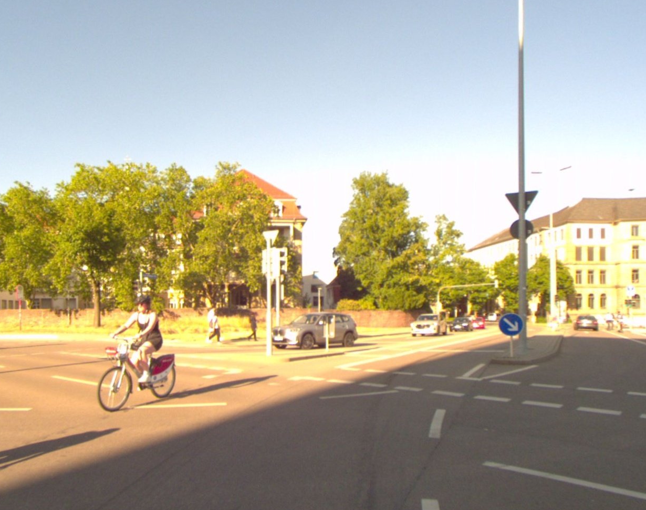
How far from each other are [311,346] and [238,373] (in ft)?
28.2

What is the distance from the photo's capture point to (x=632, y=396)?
879cm

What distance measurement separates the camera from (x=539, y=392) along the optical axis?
30.0 ft

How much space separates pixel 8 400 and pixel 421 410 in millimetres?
7376

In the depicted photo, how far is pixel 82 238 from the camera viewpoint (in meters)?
32.9

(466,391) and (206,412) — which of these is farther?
(466,391)

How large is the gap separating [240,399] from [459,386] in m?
4.49

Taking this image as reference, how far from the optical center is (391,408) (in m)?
7.57

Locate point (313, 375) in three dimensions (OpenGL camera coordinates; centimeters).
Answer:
(-26, -290, -1126)

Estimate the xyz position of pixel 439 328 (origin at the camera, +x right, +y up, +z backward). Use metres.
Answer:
(8.16, -5.35, -34.94)

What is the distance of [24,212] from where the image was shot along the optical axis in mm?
53041

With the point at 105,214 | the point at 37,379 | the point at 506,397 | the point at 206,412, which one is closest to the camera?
the point at 206,412

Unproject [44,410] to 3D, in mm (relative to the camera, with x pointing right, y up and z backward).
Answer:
(-4606, -2540, -7201)

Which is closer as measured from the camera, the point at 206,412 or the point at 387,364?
the point at 206,412

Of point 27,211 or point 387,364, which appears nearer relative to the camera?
point 387,364

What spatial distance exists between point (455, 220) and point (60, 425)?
65.4 metres

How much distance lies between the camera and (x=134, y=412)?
6985mm

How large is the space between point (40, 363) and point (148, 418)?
964 cm

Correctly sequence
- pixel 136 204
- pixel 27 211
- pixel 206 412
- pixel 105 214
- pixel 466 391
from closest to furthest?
pixel 206 412
pixel 466 391
pixel 105 214
pixel 136 204
pixel 27 211

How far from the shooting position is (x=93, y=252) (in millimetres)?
38429

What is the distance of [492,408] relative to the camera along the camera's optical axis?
301 inches

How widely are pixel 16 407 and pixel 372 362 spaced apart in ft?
32.3

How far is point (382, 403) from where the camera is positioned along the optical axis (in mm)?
7968
